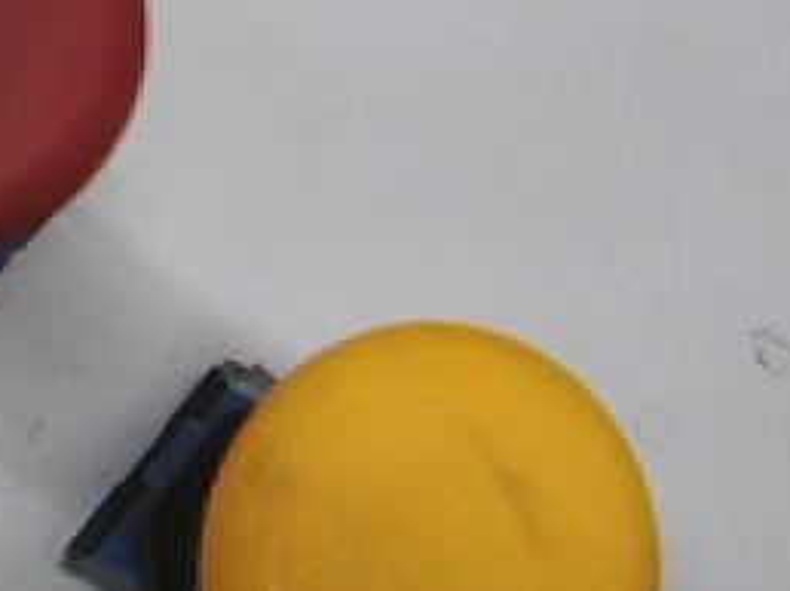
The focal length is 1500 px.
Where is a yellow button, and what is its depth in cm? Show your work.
Location: (430, 534)
Endpoints: (200, 574), (656, 574)
Apparent size = 656 - 200 = 456 px
Actual size ≈ 3.8 cm
Depth = focal length · actual size / apparent size = 1500 · 3.8 / 456 = 12.5 cm
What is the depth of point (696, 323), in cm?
21.7
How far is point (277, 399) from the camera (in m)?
0.122
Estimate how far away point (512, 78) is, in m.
0.217
